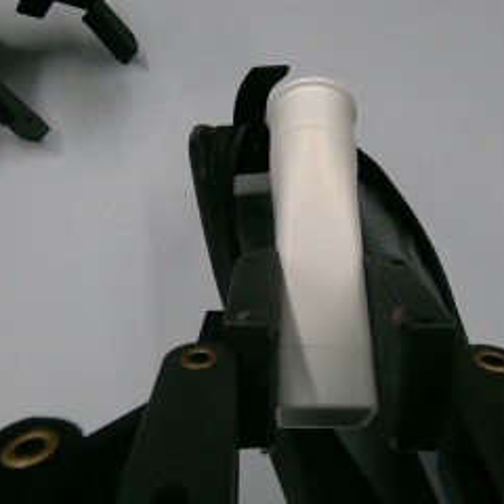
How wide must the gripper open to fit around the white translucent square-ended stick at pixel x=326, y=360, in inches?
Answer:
About 0.7 in.
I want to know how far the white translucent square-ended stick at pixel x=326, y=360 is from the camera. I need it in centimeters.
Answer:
About 8.7 cm.
